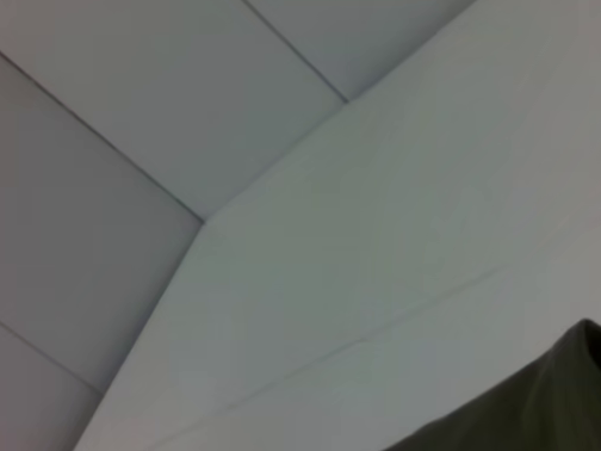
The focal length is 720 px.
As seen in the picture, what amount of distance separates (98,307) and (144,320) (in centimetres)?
8.3

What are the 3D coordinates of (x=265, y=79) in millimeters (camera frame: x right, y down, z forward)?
(-54, -223, 1111)

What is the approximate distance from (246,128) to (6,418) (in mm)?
563

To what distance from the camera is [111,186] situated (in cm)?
125.9

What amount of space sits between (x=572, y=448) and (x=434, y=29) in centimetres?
76.3

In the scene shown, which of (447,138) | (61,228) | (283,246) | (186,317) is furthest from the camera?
(61,228)

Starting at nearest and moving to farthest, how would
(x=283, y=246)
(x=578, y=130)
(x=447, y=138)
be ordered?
(x=578, y=130) → (x=447, y=138) → (x=283, y=246)

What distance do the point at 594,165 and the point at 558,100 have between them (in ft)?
0.393

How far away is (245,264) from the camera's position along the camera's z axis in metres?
0.949

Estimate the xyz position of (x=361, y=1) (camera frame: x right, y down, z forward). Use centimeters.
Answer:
(8.2, -30.0, 98.6)

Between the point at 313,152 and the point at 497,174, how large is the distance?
1.738 ft

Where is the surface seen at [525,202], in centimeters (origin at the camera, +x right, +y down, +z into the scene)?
(15.4, -1.6, 50.0)

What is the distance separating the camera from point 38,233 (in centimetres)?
113.9

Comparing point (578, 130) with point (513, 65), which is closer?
point (578, 130)

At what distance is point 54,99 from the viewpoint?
4.117 feet

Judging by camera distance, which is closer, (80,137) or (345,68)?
(345,68)

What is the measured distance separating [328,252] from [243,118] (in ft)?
1.633

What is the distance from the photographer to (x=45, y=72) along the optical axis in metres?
1.220

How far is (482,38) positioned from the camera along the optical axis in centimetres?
82.2

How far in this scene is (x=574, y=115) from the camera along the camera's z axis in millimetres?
533

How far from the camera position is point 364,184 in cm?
79.3

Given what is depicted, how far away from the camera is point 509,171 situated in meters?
0.549

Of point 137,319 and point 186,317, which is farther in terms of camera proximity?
point 137,319
